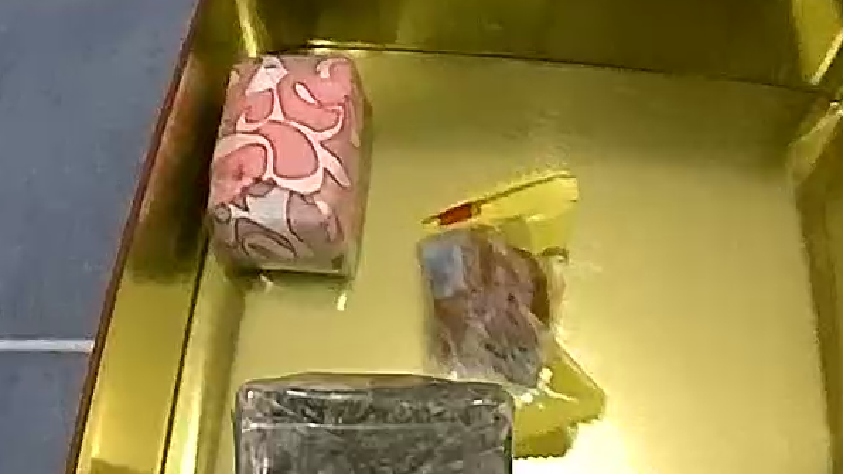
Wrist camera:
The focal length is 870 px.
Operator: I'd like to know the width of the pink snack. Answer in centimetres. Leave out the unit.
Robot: 3.5
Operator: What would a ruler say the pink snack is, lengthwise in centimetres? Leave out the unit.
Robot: 5.2
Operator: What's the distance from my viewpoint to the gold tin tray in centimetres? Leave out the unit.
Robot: 18.4
